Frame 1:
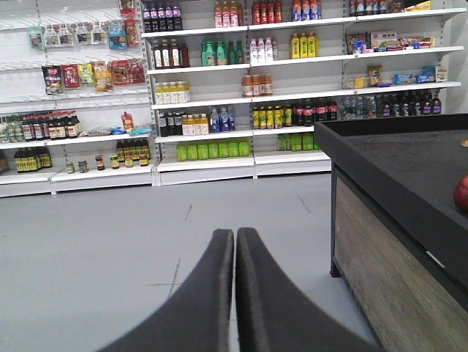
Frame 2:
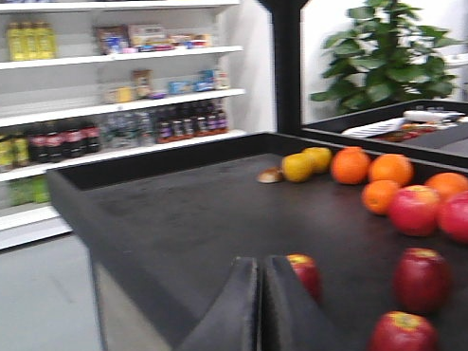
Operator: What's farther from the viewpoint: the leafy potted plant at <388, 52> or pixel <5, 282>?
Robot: the leafy potted plant at <388, 52>
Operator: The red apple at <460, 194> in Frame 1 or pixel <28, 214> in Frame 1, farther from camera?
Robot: pixel <28, 214> in Frame 1
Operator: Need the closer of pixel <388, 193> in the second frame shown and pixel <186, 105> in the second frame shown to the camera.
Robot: pixel <388, 193> in the second frame shown
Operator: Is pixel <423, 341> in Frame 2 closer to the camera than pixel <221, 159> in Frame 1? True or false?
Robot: true
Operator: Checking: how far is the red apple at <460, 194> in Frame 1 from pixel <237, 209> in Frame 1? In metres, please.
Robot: 1.86m
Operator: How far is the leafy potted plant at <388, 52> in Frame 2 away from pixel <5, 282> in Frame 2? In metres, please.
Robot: 2.45m
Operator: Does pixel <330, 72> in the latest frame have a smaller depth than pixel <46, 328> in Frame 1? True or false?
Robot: false
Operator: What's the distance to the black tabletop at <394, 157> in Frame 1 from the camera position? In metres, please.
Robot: 1.24m
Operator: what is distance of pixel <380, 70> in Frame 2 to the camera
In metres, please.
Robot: 2.78m
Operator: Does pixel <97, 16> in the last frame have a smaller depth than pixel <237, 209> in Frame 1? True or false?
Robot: false
